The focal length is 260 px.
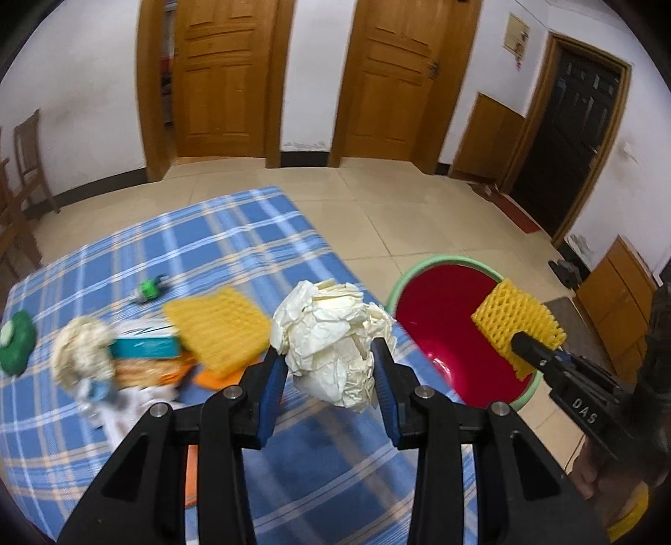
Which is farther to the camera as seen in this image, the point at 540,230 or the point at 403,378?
the point at 540,230

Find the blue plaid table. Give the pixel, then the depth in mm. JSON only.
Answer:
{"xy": [209, 251], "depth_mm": 288}

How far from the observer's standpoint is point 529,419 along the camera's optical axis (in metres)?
0.68

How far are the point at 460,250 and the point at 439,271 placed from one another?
112.3 centimetres

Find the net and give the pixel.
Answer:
[518,323]

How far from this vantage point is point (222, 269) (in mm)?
272

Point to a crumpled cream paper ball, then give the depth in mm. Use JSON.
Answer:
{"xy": [331, 335], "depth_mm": 102}

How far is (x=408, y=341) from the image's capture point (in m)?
0.24

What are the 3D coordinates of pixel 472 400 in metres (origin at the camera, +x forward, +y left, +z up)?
(0.399, -0.265, -0.233)

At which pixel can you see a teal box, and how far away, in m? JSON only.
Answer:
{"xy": [144, 345], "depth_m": 0.158}

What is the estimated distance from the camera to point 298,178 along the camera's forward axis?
160.7cm

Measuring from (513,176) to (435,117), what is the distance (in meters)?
1.16

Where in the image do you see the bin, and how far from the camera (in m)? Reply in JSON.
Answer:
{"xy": [440, 327], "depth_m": 0.473}

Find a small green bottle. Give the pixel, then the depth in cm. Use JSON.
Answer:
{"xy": [146, 289], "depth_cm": 21.7}

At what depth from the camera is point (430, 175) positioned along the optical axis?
204.3 centimetres

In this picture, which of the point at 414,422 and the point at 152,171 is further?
the point at 152,171

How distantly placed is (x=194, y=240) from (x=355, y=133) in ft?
6.36

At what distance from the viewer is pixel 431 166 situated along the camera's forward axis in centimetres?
200.2

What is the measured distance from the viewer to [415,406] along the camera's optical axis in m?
0.07

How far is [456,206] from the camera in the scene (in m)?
1.72

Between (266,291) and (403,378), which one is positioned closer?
(403,378)

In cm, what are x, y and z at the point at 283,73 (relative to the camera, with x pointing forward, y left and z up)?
(119.0, 30.0, 124.6)

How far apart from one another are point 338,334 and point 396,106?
2.23m
